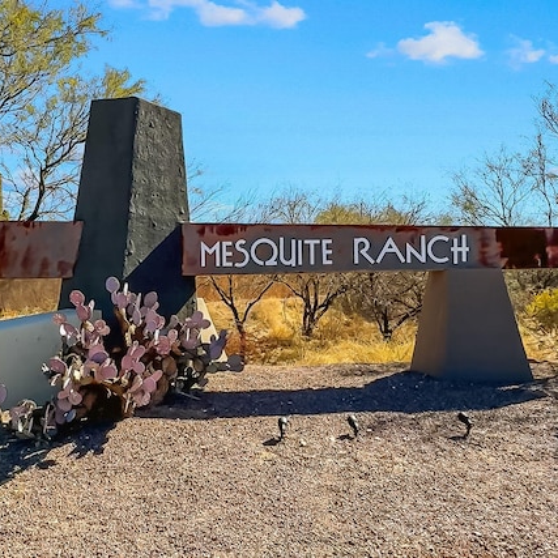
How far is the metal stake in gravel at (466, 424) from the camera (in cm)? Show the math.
Edge pixels: (459, 411), (468, 437)
Physical size ≈ 21.8 cm
Apparent size = √((468 − 459)² + (437 − 411)²) = 28 px
Focal length ≈ 670 px
Depth = focal length × physical size / apparent size = 670 × 21.8 / 28 = 521.6 cm
